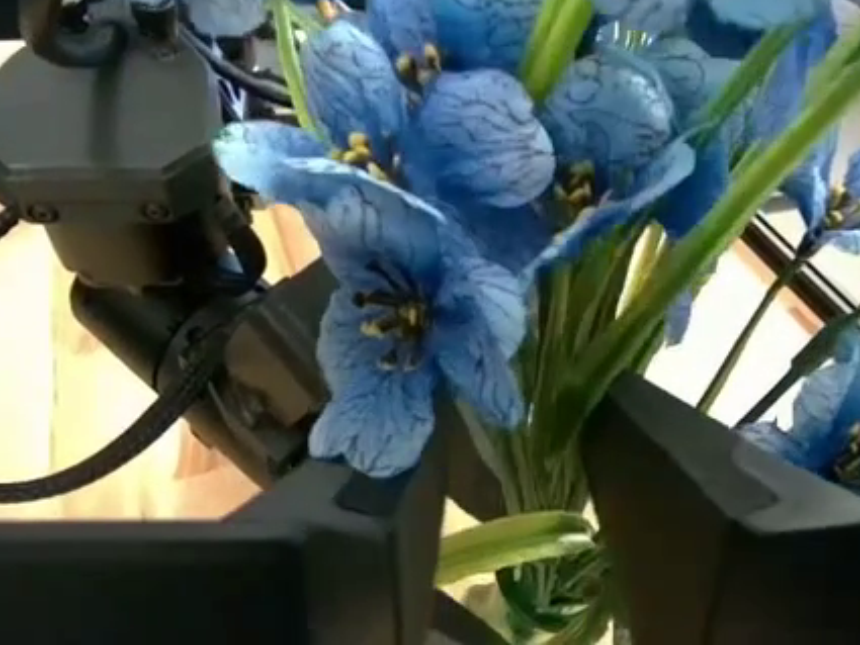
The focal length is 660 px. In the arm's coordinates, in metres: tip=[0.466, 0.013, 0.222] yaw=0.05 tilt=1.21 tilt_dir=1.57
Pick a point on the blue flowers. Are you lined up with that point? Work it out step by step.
Blue flowers: pixel (427, 180)
Spot straight below the gripper: (529, 385)
Gap right in the picture ~ -0.020 m
Gap up in the picture ~ 0.001 m
Picture right, in the arm's axes = (cos(yaw), sin(yaw)) = (cos(0.05), sin(0.05)) = (0.999, 0.050)
Picture up, in the arm's axes = (-sin(yaw), cos(yaw)) = (-0.050, 0.999)
Move = gap right * picture right + gap up * picture up = -0.020 * (0.999, 0.050) + 0.001 * (-0.050, 0.999) = (-0.020, 0.000) m
New position = tip + move = (0.466, 0.013) + (-0.020, 0.000) = (0.446, 0.013) m
Length of the move = sqrt((-0.020)**2 + 0.000**2) = 0.02000 m
Lined up (within 0.02 m)? 0.02000 >= 0.02, so no
